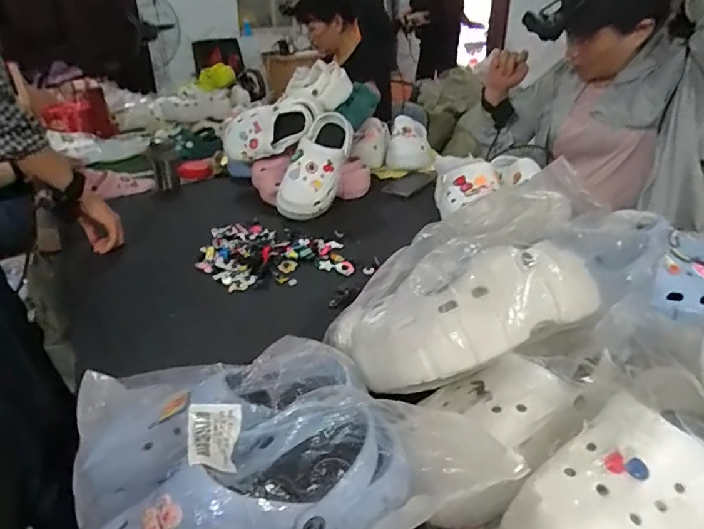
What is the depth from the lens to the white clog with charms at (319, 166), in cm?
108.0
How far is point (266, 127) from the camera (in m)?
1.145
